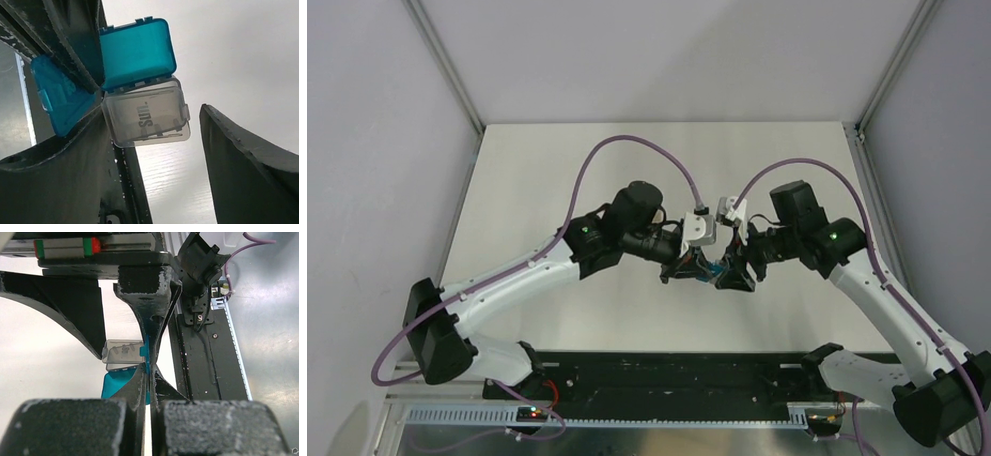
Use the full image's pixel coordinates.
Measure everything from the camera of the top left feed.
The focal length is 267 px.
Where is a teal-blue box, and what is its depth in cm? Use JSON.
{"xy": [137, 54], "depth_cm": 12.2}
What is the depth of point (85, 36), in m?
0.104
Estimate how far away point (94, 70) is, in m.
0.109
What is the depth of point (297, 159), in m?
0.075
